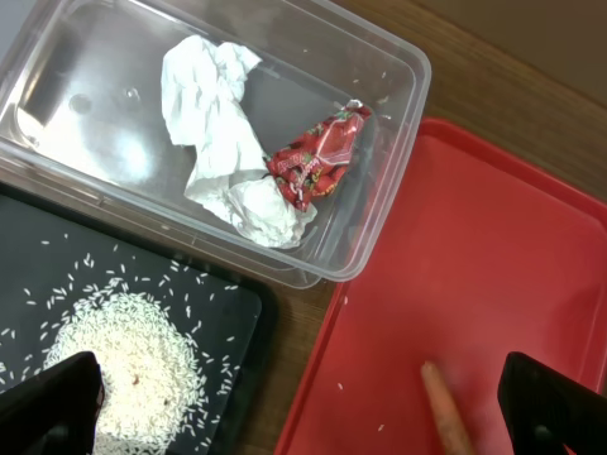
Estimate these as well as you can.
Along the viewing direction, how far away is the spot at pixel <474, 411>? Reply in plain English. The camera sees the spot at pixel <474, 411> at a depth of 39.6cm.
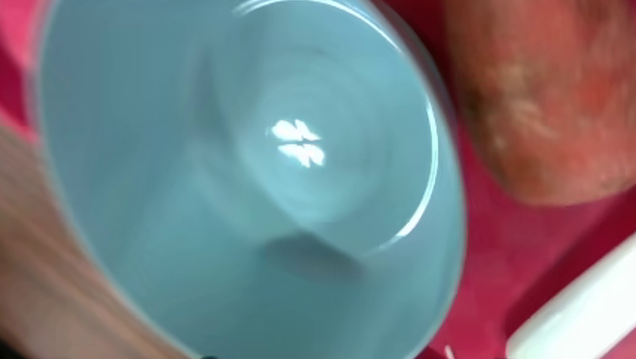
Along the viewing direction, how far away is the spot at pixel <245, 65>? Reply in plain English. The camera sees the spot at pixel <245, 65> at a depth of 14.8cm.
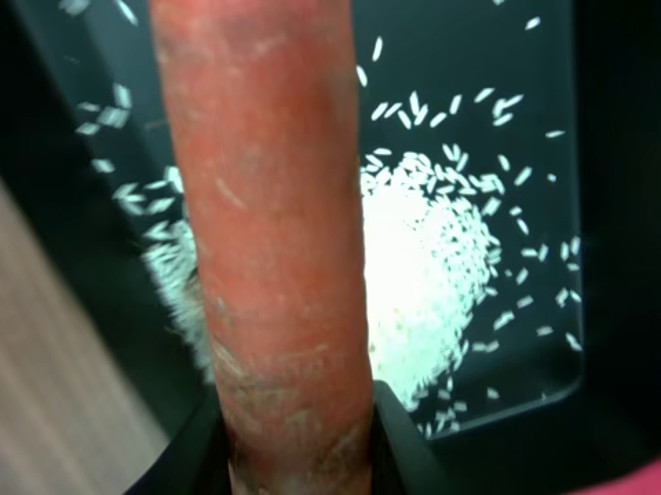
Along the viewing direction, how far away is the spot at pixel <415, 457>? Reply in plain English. The camera sees the spot at pixel <415, 457> at a depth of 6.4cm.
